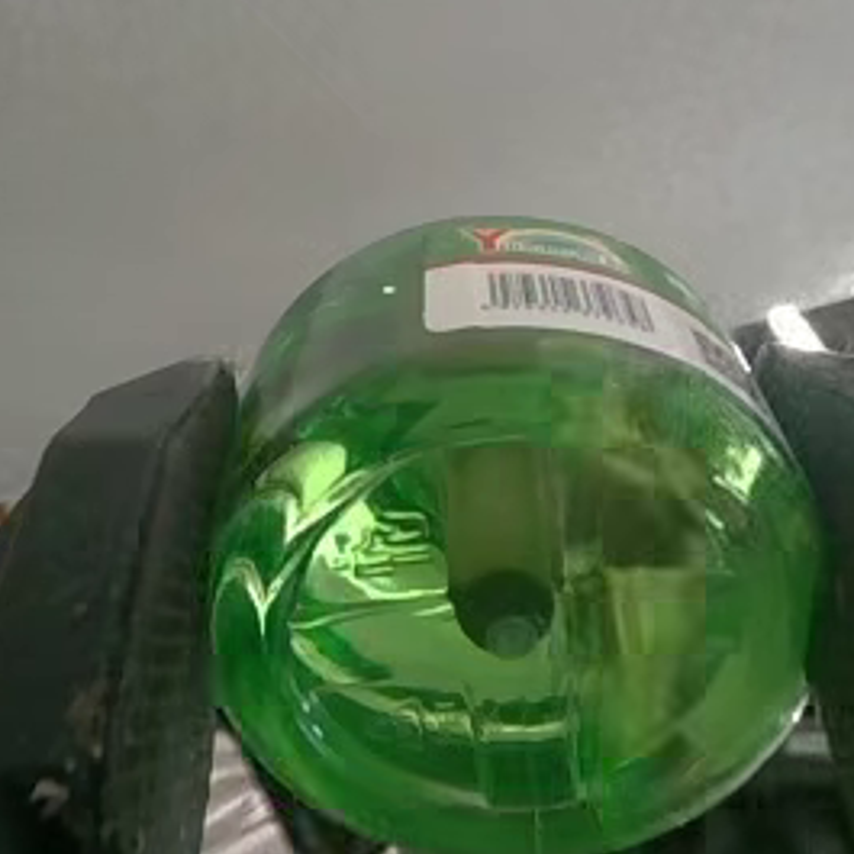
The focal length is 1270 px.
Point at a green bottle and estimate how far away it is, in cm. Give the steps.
Location: (514, 581)
Edges: (227, 504), (816, 578)
Size in pixels = √((816 - 227)² + (578 - 504)²) = 594 px
Actual size ≈ 4.0 cm
Depth = focal length × actual size / size in pixels = 1270 × 4.0 / 594 = 8.6 cm
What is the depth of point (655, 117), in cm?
75.1
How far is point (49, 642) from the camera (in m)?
0.064
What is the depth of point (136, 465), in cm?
7.9
